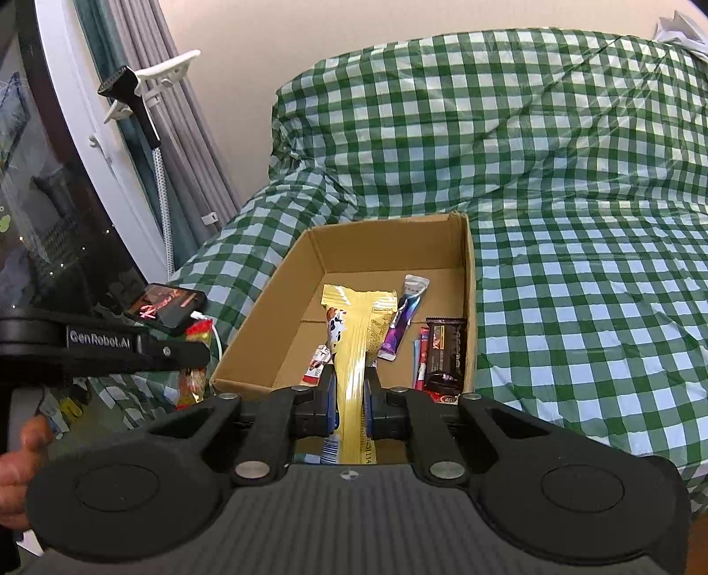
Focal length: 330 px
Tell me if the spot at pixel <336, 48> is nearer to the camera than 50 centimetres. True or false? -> False
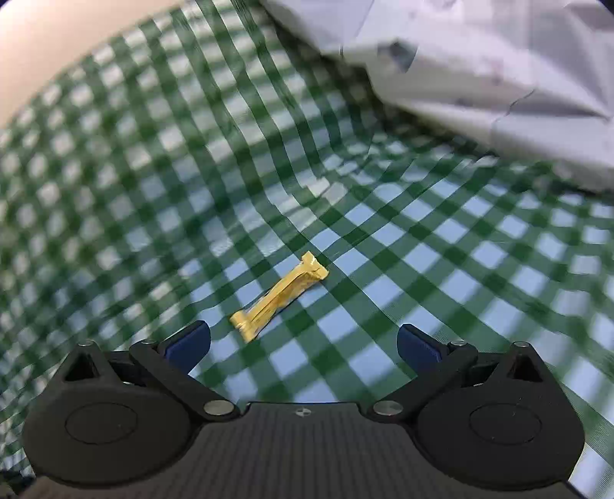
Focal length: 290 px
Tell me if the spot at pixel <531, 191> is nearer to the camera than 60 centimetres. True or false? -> True
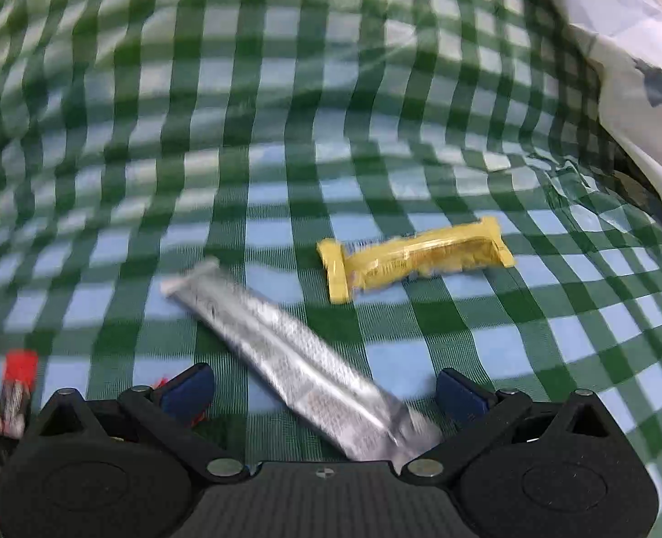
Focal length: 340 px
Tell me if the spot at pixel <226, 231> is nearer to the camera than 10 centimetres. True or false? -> False
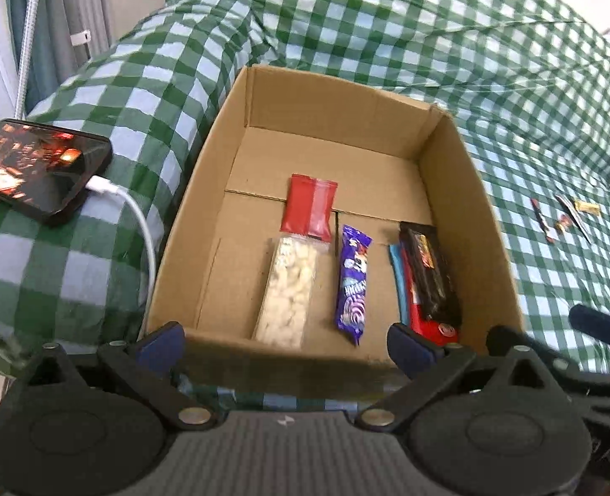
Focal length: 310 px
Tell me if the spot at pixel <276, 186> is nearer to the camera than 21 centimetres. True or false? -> False
